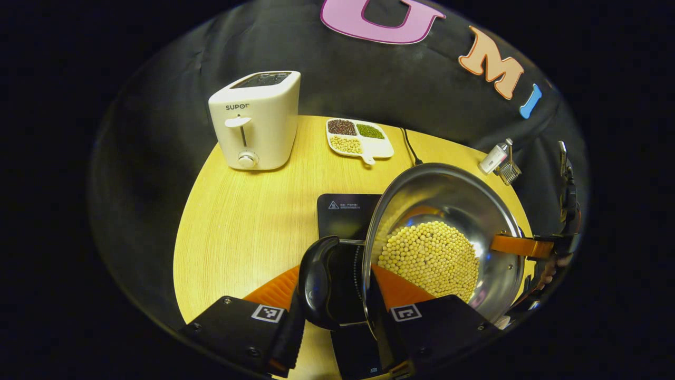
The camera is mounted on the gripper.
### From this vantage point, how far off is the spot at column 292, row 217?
9.3 inches

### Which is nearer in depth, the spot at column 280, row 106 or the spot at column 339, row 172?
the spot at column 280, row 106

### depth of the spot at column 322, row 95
14.8 inches

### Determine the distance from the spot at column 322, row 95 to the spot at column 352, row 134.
6.1 inches

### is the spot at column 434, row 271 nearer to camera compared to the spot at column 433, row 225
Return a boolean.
true

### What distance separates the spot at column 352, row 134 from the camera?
14.9 inches

